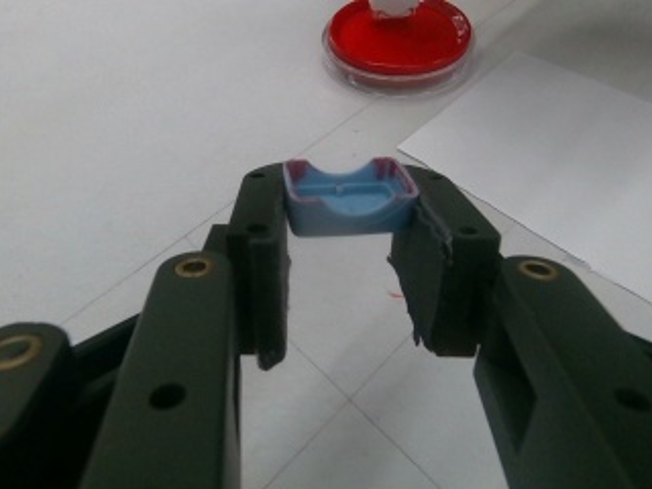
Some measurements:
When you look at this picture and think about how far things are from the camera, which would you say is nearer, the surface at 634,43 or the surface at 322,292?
the surface at 322,292
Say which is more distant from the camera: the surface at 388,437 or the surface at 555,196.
the surface at 555,196
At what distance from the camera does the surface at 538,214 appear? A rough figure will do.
18 cm
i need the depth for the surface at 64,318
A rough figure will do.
16 cm
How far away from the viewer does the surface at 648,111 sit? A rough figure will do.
21 cm
